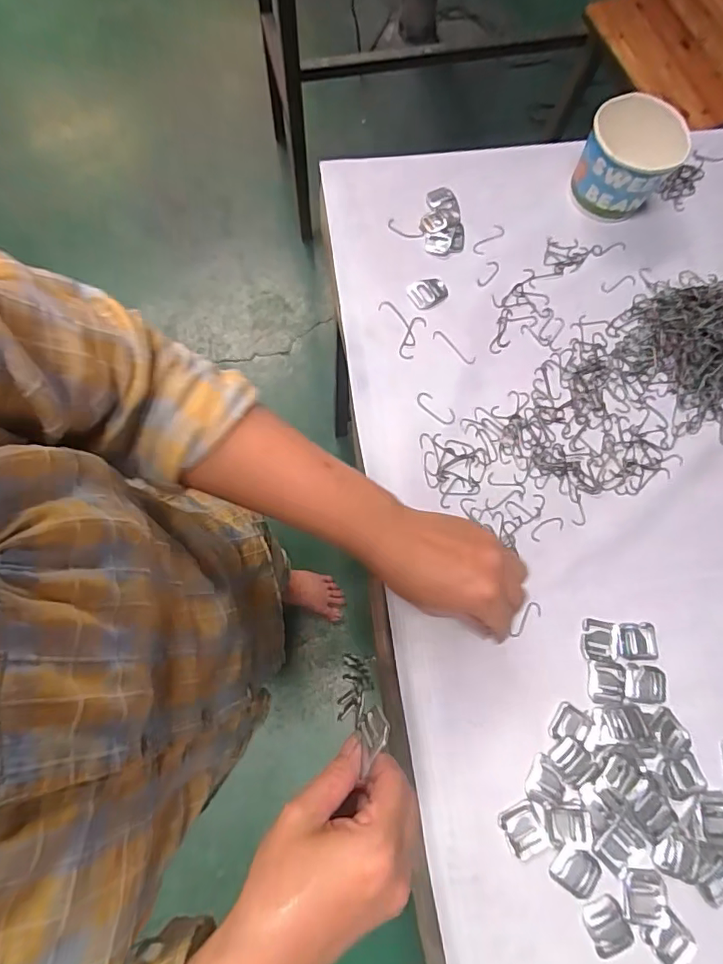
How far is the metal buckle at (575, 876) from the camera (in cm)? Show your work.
Edge pixels: (556, 855), (596, 886)
True size ≈ 3.9 cm
Size in pixels = √((596 − 556)² + (886 − 855)²) = 51 px
Focal length ≈ 510 px
Distance from the camera = focal length × true size ÷ size in pixels = 510 × 3.9 ÷ 51 = 39.0 cm
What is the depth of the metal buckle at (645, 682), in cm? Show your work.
Edge pixels: (625, 684), (666, 684)
True size ≈ 3.5 cm
Size in pixels = 666 − 625 = 41 px
Distance from the camera = focal length × true size ÷ size in pixels = 510 × 3.5 ÷ 41 = 43.5 cm
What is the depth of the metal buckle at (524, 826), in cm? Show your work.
Edge pixels: (515, 804), (540, 854)
True size ≈ 4.4 cm
Size in pixels = √((540 − 515)² + (854 − 804)²) = 56 px
Distance from the camera = focal length × true size ÷ size in pixels = 510 × 4.4 ÷ 56 = 40.1 cm
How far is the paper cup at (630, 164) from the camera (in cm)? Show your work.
Edge pixels: (653, 95), (606, 221)
True size ≈ 13.8 cm
Size in pixels = √((653 − 606)² + (221 − 95)²) = 134 px
Distance from the camera = focal length × true size ÷ size in pixels = 510 × 13.8 ÷ 134 = 52.5 cm
